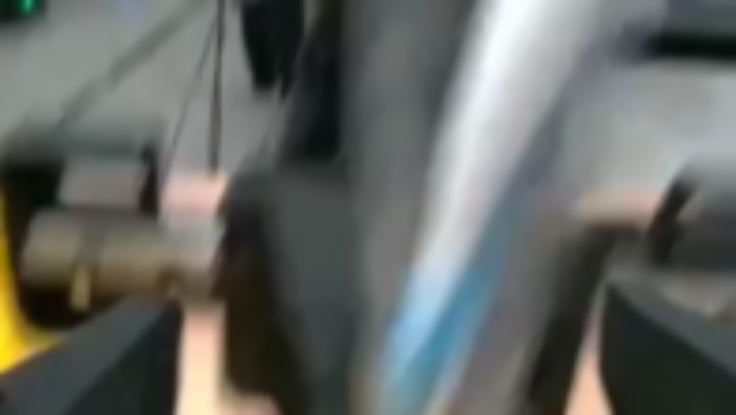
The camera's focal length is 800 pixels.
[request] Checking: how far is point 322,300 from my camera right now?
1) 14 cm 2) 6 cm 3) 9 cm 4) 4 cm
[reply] 1)
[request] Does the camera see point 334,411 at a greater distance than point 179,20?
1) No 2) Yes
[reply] 1)
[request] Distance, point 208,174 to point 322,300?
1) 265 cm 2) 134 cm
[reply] 1)
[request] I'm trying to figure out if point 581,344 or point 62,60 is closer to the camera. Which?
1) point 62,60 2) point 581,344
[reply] 2)
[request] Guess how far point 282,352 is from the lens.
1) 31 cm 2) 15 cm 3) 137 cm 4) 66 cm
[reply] 2)
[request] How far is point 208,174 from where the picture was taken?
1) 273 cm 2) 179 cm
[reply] 1)
